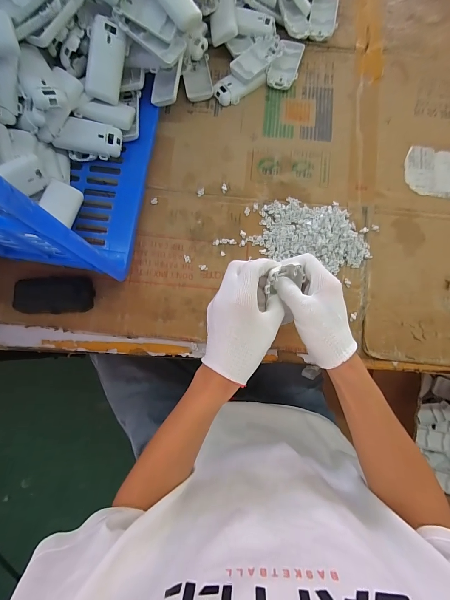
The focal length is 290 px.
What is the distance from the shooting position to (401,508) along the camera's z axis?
32.8 cm

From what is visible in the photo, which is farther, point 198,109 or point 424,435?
point 424,435

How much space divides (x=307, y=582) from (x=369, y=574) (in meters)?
0.054

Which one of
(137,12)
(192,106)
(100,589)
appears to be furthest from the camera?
(192,106)

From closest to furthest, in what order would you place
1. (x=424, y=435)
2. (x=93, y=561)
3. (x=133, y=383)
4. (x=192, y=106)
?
(x=93, y=561), (x=192, y=106), (x=133, y=383), (x=424, y=435)

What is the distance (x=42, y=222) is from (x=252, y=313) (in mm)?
205

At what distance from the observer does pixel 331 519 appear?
0.949 ft

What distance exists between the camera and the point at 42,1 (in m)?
0.340

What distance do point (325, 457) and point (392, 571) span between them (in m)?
0.221

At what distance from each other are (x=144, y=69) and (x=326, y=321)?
17.72 inches

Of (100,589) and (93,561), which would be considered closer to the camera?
(100,589)

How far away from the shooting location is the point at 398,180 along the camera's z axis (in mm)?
459

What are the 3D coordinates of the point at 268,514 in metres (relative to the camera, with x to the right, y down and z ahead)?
(0.046, 0.224, 0.298)

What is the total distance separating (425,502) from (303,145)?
0.510 metres

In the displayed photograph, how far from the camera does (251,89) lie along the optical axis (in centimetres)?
47.2

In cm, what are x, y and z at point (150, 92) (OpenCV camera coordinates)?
(-11.5, -32.0, 44.1)

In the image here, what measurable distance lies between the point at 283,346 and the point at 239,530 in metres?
0.225

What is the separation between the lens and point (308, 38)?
489 mm

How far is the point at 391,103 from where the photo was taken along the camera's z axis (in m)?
0.477

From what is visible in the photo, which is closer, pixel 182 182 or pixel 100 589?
pixel 100 589

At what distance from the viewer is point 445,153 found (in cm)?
46.2

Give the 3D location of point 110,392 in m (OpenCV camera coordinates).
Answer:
(-0.228, 0.184, 0.569)

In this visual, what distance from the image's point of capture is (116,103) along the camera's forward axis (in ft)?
1.363
